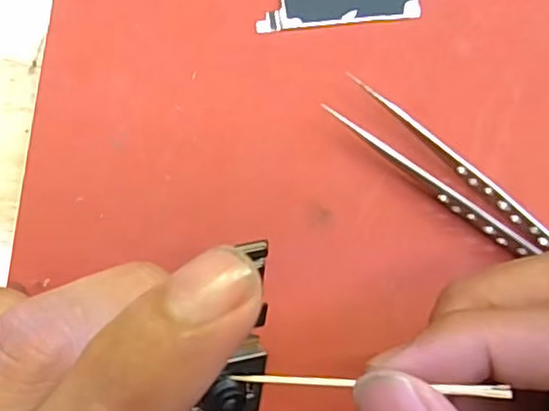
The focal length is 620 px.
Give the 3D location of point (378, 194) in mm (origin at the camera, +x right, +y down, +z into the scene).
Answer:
(31, -4, 194)

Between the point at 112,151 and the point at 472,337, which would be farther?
the point at 112,151

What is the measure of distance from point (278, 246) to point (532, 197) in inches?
3.26

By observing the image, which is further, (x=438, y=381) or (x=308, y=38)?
(x=308, y=38)

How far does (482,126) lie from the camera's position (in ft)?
0.674

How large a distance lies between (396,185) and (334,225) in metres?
0.023

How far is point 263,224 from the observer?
0.607ft

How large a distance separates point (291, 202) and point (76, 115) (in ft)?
0.225

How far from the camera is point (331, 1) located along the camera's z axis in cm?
19.5

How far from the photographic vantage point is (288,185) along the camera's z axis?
18.8 centimetres

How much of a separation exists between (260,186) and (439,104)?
0.207 feet

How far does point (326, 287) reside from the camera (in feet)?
0.617

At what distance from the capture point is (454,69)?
0.206 m

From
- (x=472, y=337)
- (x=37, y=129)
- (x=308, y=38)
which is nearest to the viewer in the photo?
(x=472, y=337)

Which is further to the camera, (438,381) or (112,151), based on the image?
(112,151)

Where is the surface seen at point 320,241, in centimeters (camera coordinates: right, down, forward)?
(1.3, 1.1, 18.9)

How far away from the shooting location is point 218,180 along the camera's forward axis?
18.3cm

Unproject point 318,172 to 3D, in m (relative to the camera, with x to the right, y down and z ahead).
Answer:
(0.013, -0.010, 0.191)

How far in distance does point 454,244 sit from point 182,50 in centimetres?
10.1

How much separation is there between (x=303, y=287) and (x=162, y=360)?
10.6 centimetres

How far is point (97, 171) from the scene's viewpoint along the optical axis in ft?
0.569

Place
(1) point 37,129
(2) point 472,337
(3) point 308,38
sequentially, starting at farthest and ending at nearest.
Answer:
(3) point 308,38 > (1) point 37,129 > (2) point 472,337

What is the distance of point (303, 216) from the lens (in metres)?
0.188
